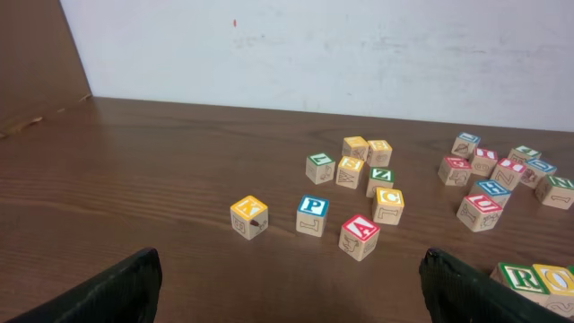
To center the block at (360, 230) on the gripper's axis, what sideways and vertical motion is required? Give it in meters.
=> 0.072 right; 0.119 down
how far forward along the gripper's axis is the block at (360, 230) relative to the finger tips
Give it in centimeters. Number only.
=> 16.3
